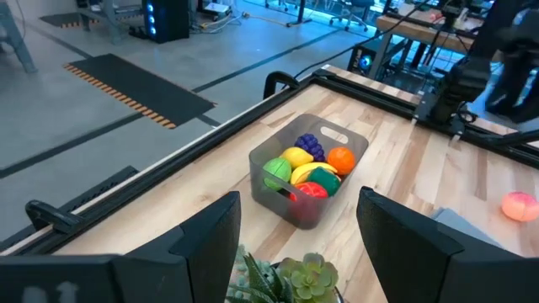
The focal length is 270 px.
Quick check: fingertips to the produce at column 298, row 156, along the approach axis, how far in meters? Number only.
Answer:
0.364
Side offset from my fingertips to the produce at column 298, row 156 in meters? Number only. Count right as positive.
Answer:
0.035
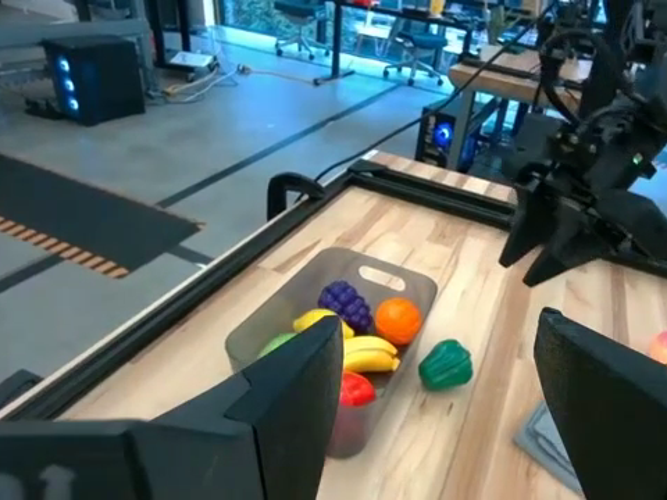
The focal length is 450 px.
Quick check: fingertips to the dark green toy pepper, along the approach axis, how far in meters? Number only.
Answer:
0.285
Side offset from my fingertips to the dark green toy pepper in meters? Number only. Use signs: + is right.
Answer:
0.037
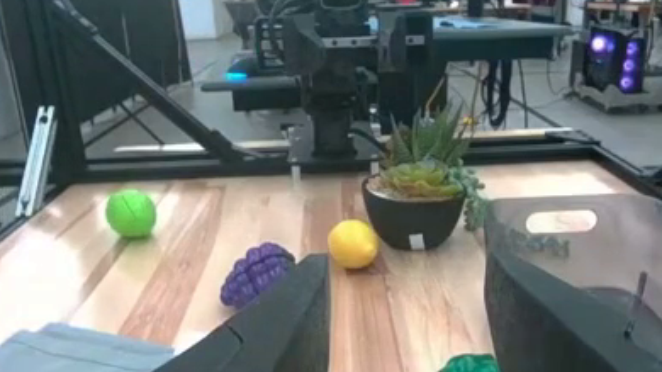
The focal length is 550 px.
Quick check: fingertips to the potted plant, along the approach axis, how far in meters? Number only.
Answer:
0.371
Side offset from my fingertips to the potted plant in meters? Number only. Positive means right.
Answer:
0.051
